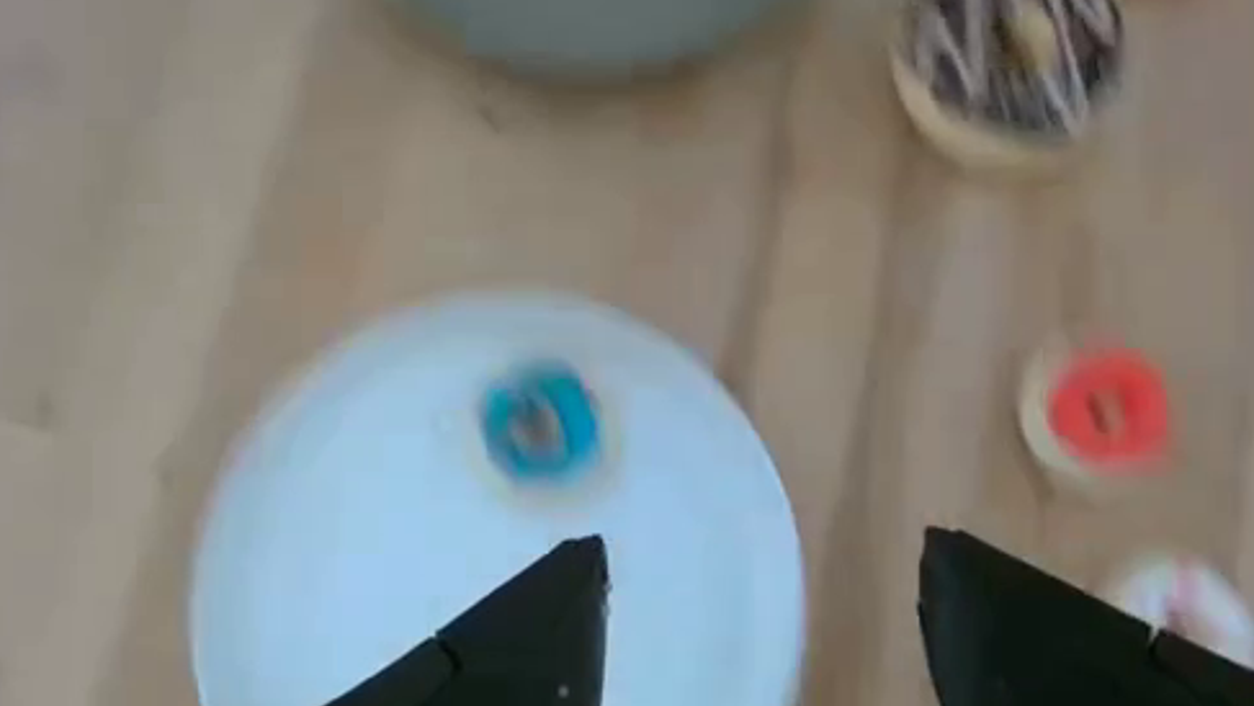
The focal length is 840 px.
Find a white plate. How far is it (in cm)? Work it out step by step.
Position in the image: (366, 609)
Opposite edges: (232, 458), (801, 658)
Size in the image = √((801 − 232)² + (658 − 458)²) = 603 px
Actual size ≈ 19.5 cm
Depth = focal length × actual size ÷ size in the image = 840 × 19.5 ÷ 603 = 27.2 cm
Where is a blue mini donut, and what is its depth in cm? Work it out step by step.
Position in the image: (539, 421)
Opposite edges: (482, 431), (594, 417)
Size in the image = √((594 − 482)² + (431 − 417)²) = 113 px
Actual size ≈ 3.8 cm
Depth = focal length × actual size ÷ size in the image = 840 × 3.8 ÷ 113 = 28.2 cm
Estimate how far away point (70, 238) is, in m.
0.311
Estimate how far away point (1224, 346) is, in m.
0.305
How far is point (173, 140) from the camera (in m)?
0.318
